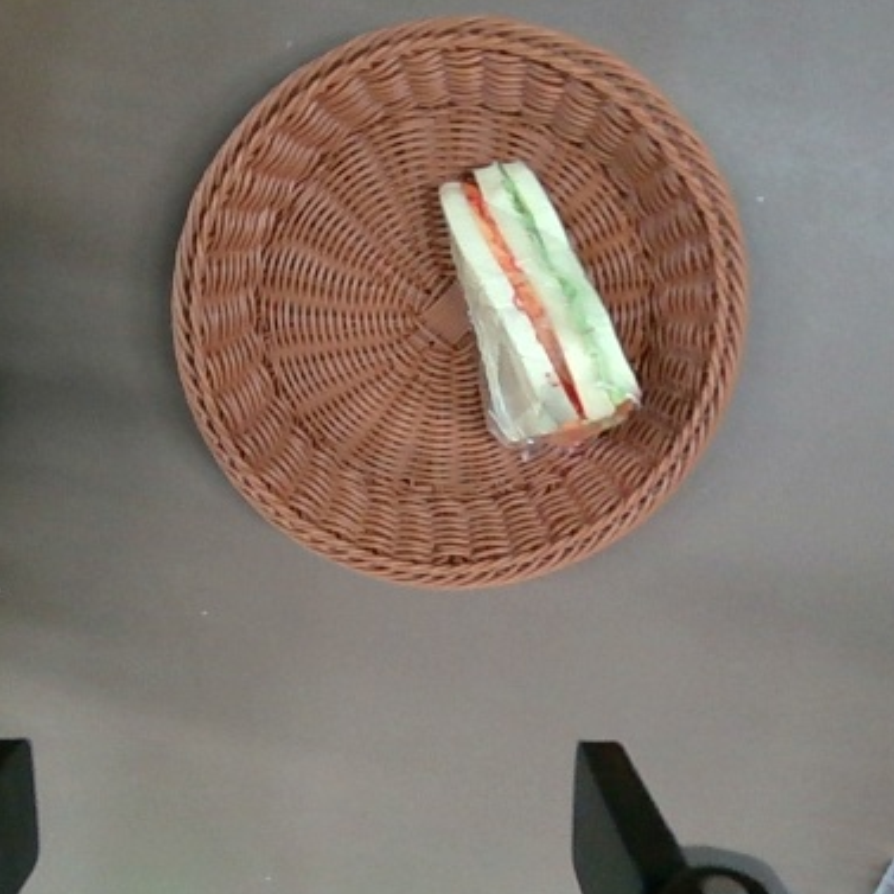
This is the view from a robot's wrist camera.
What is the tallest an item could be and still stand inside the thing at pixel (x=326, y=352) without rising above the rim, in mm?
43
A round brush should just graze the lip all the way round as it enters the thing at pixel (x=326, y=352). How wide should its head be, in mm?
274
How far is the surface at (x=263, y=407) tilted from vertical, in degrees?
35
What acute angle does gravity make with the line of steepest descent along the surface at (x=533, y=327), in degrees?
47
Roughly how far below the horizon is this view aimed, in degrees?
73
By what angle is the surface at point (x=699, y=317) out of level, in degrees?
66
